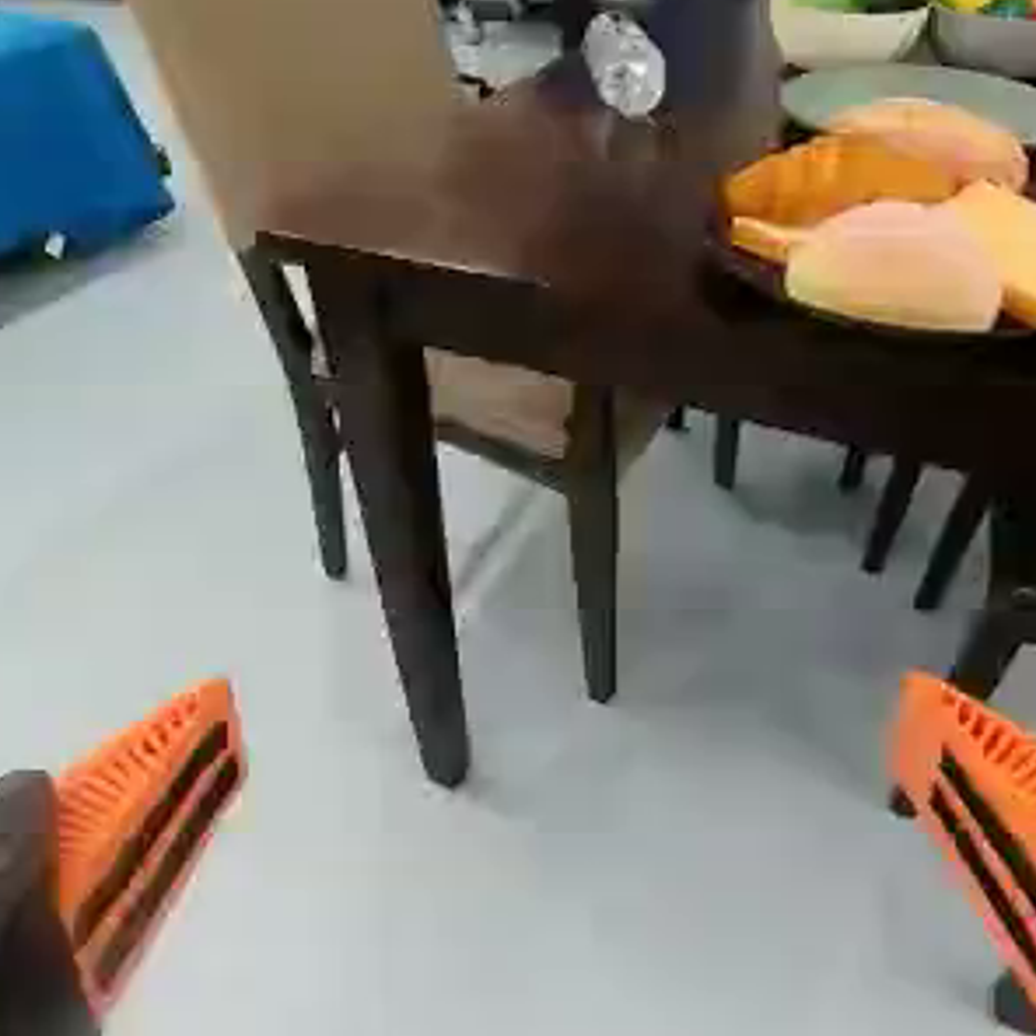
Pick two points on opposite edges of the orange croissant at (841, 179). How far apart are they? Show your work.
True size ≈ 12.7 cm
Endpoints: (727, 217), (920, 154)
Size in the image = sqrt((920 - 727)^2 + (217 - 154)^2) = 203 px
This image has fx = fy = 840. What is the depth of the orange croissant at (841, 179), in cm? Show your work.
Depth = focal length * true size / size in the image = 840 * 12.7 / 203 = 52.6 cm
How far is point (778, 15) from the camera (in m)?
0.853
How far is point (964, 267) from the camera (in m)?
0.428
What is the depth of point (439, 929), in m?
0.890
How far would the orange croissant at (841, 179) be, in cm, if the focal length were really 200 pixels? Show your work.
Depth = focal length * true size / size in the image = 200 * 12.7 / 203 = 12.5 cm
